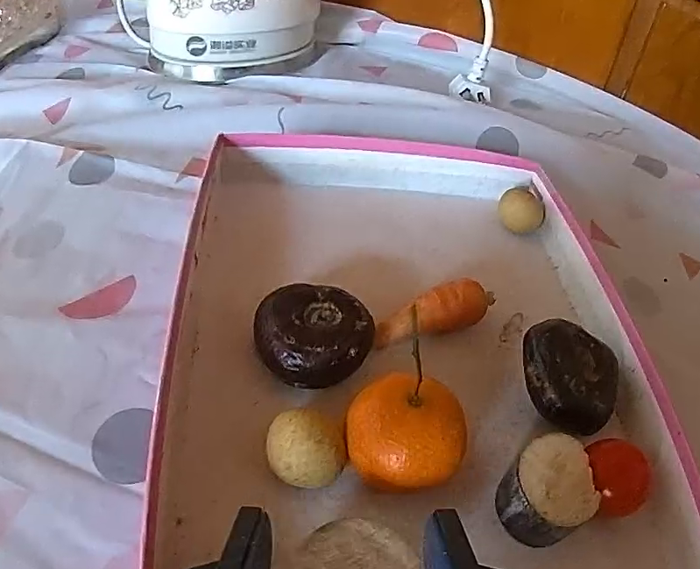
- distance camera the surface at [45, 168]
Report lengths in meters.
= 0.301
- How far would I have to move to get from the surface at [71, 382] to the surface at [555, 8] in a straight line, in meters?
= 0.506
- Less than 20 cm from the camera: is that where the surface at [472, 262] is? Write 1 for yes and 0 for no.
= 0
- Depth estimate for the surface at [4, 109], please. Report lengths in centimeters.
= 37.0
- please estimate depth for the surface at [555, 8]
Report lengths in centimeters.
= 44.8
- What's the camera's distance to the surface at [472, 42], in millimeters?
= 477
